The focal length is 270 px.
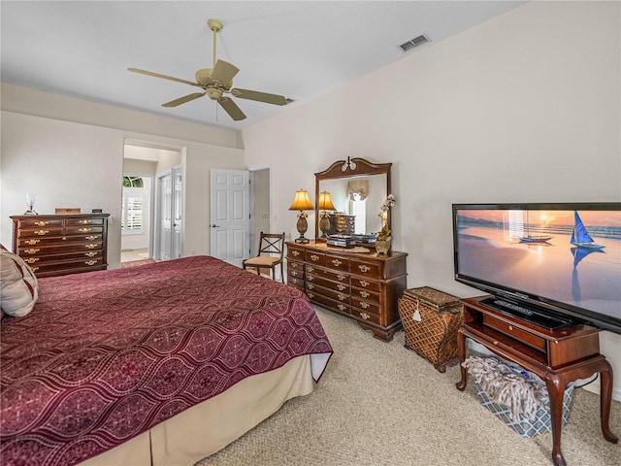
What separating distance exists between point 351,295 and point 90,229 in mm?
3725

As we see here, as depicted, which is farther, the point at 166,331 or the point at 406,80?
the point at 406,80

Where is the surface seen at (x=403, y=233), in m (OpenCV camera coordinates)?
(1.08, 0.01, 3.13)

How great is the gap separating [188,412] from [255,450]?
454 mm

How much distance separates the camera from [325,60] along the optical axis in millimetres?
3148

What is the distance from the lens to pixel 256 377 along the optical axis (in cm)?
162

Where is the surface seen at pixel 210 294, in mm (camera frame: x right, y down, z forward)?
(-691, 424, 1858)

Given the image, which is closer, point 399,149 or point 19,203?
point 399,149

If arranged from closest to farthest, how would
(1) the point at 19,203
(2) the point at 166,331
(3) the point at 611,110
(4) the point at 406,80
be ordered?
(2) the point at 166,331
(3) the point at 611,110
(4) the point at 406,80
(1) the point at 19,203

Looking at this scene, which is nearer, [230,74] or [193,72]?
[230,74]

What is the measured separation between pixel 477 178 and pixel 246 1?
2565 millimetres

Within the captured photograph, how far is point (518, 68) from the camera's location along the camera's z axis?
2285 millimetres

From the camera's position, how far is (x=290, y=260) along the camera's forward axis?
3.81m

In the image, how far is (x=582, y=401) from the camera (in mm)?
1882

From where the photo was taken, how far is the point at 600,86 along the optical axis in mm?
1913

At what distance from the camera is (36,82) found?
12.2ft

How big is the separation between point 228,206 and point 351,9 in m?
4.07

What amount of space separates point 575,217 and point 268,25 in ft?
9.47

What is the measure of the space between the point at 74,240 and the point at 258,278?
3.12 meters

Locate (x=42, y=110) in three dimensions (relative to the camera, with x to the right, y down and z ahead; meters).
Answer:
(-3.94, -1.80, 3.97)

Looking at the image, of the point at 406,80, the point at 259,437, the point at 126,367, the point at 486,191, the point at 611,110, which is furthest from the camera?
the point at 406,80

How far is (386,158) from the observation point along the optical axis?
3.27 metres

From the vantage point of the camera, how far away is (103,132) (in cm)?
432
